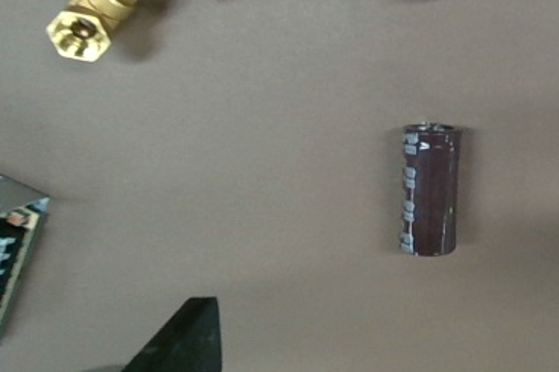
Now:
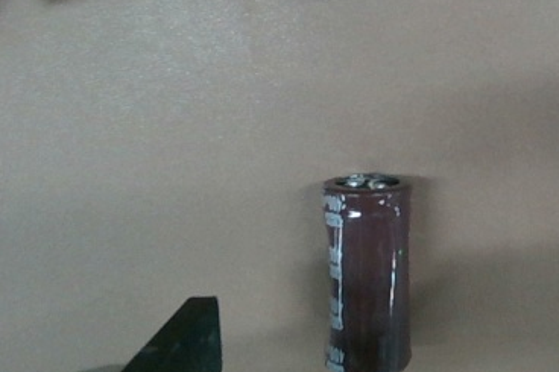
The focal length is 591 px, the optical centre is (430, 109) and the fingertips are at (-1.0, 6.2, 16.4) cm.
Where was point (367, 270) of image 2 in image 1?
[431, 184]
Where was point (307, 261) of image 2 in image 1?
[387, 181]
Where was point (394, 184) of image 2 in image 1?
[450, 129]
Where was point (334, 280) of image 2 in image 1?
[409, 188]
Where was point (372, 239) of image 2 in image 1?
[436, 163]
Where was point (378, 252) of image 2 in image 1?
[439, 172]
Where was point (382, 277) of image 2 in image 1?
[440, 189]
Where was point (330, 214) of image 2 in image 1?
[408, 146]
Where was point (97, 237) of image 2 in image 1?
[245, 159]
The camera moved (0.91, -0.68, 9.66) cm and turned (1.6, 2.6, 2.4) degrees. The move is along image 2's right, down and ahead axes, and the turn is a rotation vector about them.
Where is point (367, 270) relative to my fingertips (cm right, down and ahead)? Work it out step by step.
Match in image 1: (431, 184)
Lens distortion: small
Corrected for the turn = (431, 184) rotated by (-1.6, -2.6, -2.4) degrees = (408, 201)
Shift in y = 201 - 270 = -69 px
Pixels from centre = 201 - 109 = 92 px
Depth = (focal length × move down - pixels from centre × move ahead) / shift = (591 × (-0.68) - 92 × 9.66) / (-69) = (-401.88 - 888.72) / (-69) = -1290.6 / (-69) = 18.7 cm
Right of the camera = (x - centre x) × depth / focal length = (367 - 430) × 18.7 / 591 = -2.0 cm
Down from the camera = (y - centre y) × depth / focal length = (270 - 109) × 18.7 / 591 = 5.1 cm
From the fingertips = (right, down, depth) - fingertips = (-2.0, 5.1, 18.7) - (-1.0, 6.2, 16.4) = (-1.0, -1.1, 2.3) cm
Between the fingers? no
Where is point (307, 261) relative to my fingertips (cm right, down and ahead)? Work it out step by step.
Match in image 1: (387, 181)
Lens distortion: small
Corrected for the turn = (387, 181) rotated by (-1.6, -2.6, -2.4) degrees = (363, 200)
Shift in y = 200 - 261 = -61 px
Pixels from centre = 200 - 109 = 91 px
Depth = (focal length × move down - pixels from centre × move ahead) / shift = (591 × (-0.68) - 91 × 9.66) / (-61) = (-401.88 - 879.06) / (-61) = -1280.94 / (-61) = 21.0 cm
Right of the camera = (x - centre x) × depth / focal length = (307 - 430) × 21.0 / 591 = -4.4 cm
Down from the camera = (y - centre y) × depth / focal length = (261 - 109) × 21.0 / 591 = 5.4 cm
From the fingertips = (right, down, depth) - fingertips = (-4.4, 5.4, 21.0) - (-1.0, 6.2, 16.4) = (-3.4, -0.8, 4.6) cm
Between the fingers? no
